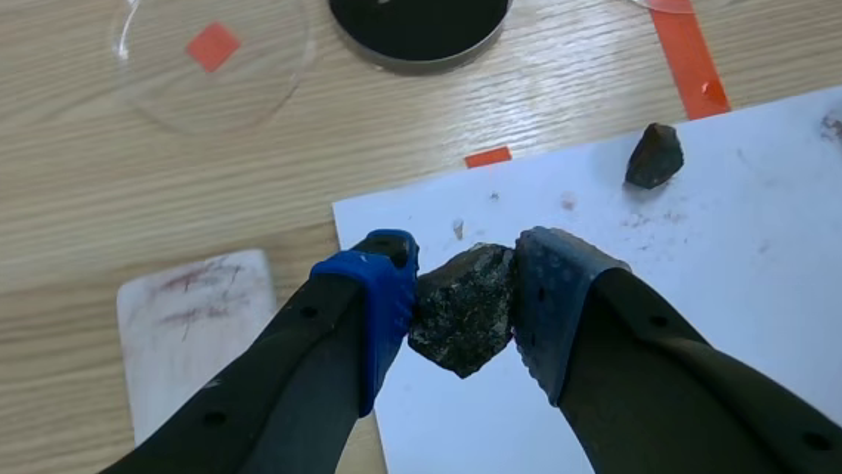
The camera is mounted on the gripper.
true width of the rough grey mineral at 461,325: 0.9 in
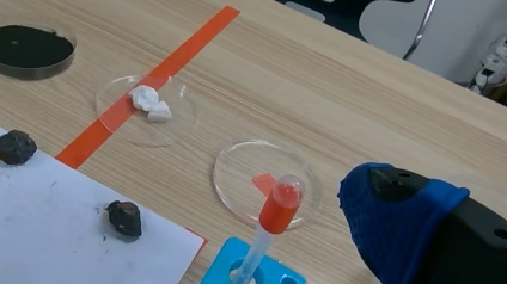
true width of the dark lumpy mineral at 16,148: 1.0 in
